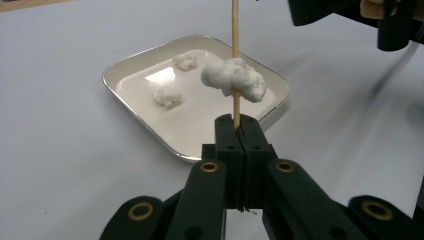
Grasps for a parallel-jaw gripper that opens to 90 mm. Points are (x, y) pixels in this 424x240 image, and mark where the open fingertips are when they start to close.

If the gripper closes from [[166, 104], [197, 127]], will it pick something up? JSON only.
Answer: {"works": false, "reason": "finger_hits_object"}

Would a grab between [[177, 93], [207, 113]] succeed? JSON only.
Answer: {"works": false, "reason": "finger_hits_object"}

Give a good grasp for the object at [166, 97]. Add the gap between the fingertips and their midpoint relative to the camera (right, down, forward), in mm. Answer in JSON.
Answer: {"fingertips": [[156, 87], [179, 116]], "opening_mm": 48, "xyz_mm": [-44, -19, 214]}

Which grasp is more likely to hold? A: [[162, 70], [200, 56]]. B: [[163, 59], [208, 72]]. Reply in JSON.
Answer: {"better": "A", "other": "blocked"}

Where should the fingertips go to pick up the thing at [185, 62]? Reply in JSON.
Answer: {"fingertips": [[170, 71], [199, 61]]}

